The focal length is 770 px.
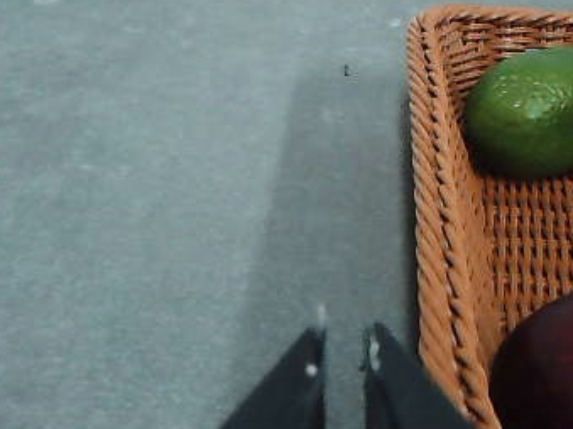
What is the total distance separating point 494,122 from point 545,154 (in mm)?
27

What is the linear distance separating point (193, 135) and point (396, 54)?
162 mm

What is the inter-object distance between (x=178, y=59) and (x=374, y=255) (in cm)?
21.3

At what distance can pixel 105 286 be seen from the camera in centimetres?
30.9

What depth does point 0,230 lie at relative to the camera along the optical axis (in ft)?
1.102

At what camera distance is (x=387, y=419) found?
9.6 centimetres

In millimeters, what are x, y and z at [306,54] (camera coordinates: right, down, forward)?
(13, -103, 487)

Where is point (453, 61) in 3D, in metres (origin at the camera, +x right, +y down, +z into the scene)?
(0.085, -0.078, 0.380)

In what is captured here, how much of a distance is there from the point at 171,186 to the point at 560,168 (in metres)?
0.179

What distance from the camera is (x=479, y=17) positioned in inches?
15.07

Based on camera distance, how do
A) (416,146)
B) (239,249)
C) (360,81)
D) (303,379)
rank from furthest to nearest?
1. (360,81)
2. (239,249)
3. (416,146)
4. (303,379)

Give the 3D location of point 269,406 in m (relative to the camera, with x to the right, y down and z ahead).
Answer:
(-0.002, 0.024, 0.100)

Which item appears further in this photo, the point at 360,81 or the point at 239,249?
the point at 360,81

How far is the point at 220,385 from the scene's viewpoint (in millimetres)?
270

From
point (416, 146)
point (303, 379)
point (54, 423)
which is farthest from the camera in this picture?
point (416, 146)

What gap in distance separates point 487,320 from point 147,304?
0.127m

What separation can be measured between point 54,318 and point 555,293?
0.188 metres

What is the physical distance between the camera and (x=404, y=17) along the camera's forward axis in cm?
54.2

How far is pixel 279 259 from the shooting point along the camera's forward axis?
0.324 metres

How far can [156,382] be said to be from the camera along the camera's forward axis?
10.67 inches

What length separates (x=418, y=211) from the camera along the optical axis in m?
0.248

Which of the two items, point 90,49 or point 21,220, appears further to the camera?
point 90,49

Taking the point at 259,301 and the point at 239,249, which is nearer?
the point at 259,301
